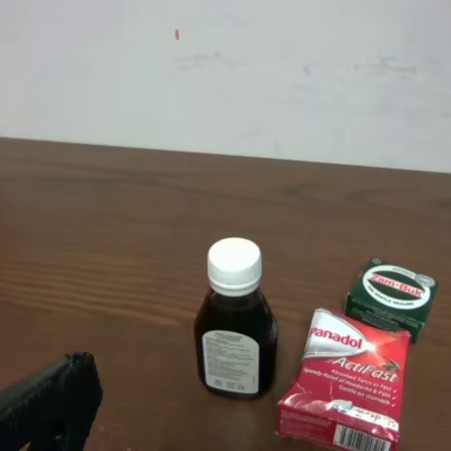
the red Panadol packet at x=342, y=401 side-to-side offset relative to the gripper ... 4 cm to the right
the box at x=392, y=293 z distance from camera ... 33 cm
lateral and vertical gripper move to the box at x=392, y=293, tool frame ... 9 cm to the right, 12 cm down
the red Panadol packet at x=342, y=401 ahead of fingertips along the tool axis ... 10 cm
